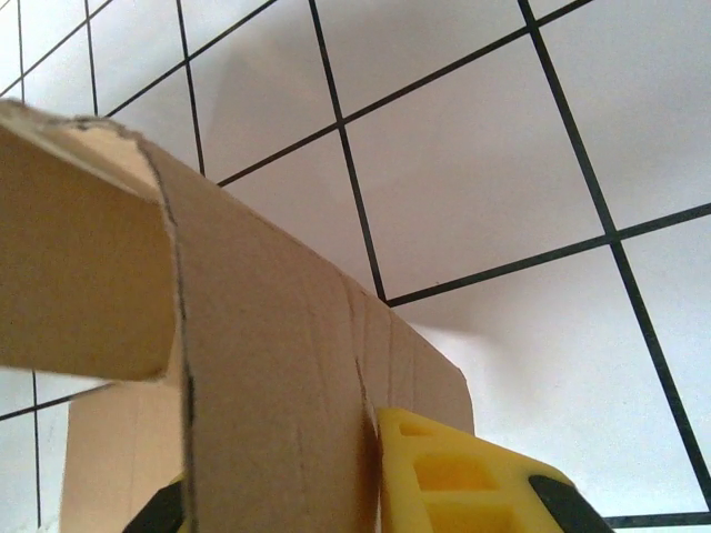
Operator: Distance of pixel (656,233) from the lens?
A. 6 inches
B. 19 inches
C. 11 inches
Robot: A
Operator: Measure pixel (633,18) to pixel (656,233), straight line. Roughly is fine.
Robot: 3 inches
Operator: Is pixel (644,290) less than 8.7 inches from the camera?
A. Yes
B. No
Robot: A
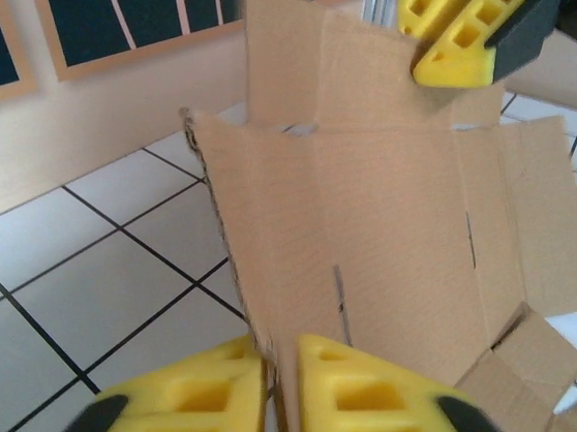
Operator: Distance of pixel (90,83) from the lens?
A. 8 inches
B. 15 inches
Robot: B
Operator: Measure pixel (90,83) to pixel (391,54), straight line.
A. 12 inches
B. 17 inches
Robot: A
Operator: Is pixel (230,328) less than 20 inches from the camera?
A. Yes
B. No
Robot: A
